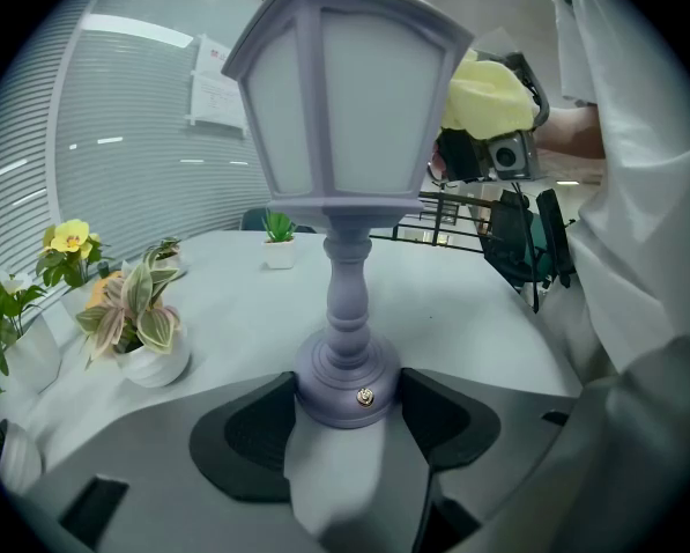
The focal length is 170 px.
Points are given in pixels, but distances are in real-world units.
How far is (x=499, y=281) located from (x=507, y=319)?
5.26 inches

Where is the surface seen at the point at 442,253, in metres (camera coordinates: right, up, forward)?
(0.232, 0.056, 0.383)

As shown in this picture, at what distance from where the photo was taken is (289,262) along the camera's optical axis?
0.28 meters

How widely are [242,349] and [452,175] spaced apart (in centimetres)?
24.4

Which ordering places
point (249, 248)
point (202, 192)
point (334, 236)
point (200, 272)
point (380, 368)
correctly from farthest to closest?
point (202, 192) → point (249, 248) → point (200, 272) → point (380, 368) → point (334, 236)

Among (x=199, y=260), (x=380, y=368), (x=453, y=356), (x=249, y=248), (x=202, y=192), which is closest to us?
(x=380, y=368)

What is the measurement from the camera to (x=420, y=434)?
0.202ft

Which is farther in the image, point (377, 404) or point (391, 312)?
point (391, 312)

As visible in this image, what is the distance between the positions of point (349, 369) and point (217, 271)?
12.20 inches

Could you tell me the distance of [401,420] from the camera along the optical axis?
0.08 metres

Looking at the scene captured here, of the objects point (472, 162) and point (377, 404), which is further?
point (472, 162)

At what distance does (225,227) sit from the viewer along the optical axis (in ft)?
2.55

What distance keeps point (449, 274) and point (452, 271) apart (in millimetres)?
23

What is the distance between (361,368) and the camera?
0.295ft

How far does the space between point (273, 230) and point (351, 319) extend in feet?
0.76

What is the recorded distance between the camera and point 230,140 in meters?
0.67

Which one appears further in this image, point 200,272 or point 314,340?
point 200,272

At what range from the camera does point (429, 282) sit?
248 millimetres

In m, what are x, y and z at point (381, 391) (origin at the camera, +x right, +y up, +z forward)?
(0.020, -0.064, 0.084)

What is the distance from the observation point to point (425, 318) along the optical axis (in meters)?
0.17

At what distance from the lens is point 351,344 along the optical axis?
3.75 inches

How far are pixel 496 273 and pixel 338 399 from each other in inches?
15.12

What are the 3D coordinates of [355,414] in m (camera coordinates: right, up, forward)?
(0.005, -0.073, 0.077)
